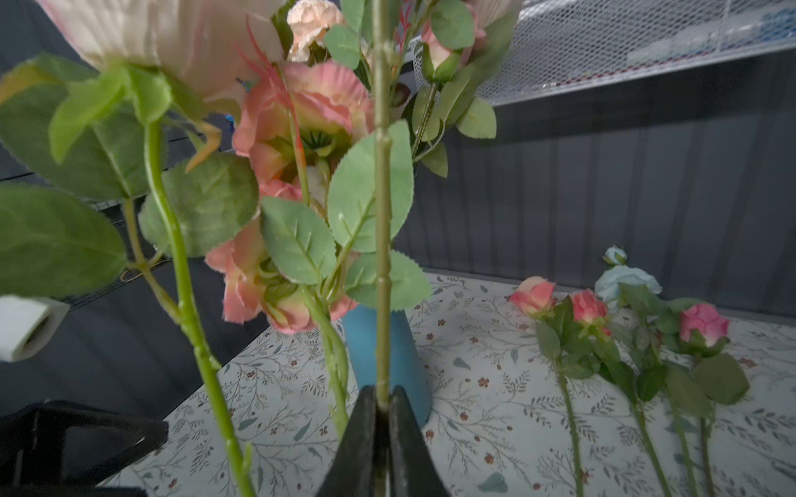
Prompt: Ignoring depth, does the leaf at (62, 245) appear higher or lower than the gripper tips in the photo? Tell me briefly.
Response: The leaf at (62, 245) is higher in the photo.

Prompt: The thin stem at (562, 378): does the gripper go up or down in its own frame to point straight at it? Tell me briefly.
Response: The gripper should go down.

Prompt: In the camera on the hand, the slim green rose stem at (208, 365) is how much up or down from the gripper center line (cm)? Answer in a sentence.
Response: Viewed through the wrist-mounted camera, the slim green rose stem at (208, 365) is displaced vertically from the gripper's boresight by 0.4 centimeters up.

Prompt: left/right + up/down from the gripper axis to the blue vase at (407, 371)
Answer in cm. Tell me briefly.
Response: Move the gripper 3.4 centimeters right and 20.7 centimeters down.

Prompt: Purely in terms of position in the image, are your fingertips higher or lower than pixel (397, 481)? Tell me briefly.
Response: The fingertips are higher in the image.

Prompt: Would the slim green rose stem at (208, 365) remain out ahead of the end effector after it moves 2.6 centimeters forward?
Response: no

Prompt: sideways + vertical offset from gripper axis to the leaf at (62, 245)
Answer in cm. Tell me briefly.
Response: Move the gripper 9.3 centimeters left and 5.0 centimeters up.

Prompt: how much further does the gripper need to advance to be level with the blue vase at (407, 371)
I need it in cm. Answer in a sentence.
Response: Counting only the direction the gripper points, the blue vase at (407, 371) is ahead of the jaw tips by 18.2 centimeters.

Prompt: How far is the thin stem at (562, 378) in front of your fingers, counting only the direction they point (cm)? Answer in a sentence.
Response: The approach depth from the fingertips to the thin stem at (562, 378) is about 20.9 centimeters.

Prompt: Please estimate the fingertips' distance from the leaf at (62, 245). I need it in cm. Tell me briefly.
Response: The leaf at (62, 245) sits 10.6 centimeters from the gripper's fingertips.

